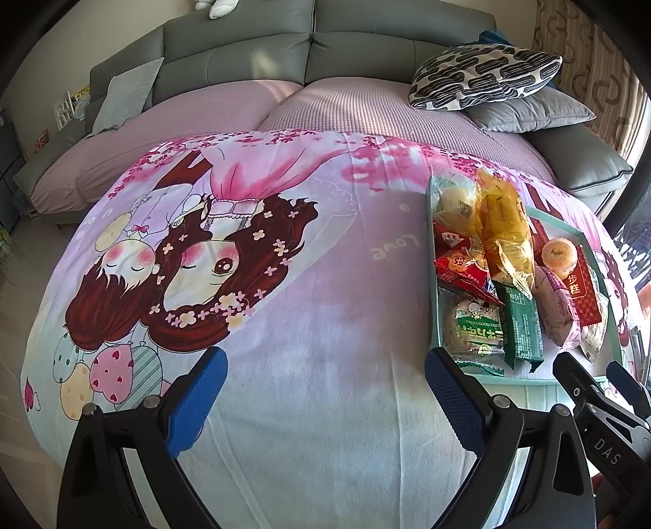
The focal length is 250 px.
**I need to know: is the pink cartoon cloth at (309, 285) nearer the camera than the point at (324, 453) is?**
nope

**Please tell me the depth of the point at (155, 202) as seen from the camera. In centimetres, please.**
26.9 cm

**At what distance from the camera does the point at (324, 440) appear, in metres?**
0.148 m

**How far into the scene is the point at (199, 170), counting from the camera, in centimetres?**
30.7 cm

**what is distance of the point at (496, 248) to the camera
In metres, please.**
0.154 m

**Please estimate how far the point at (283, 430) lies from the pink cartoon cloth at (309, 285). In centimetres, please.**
12.1 cm

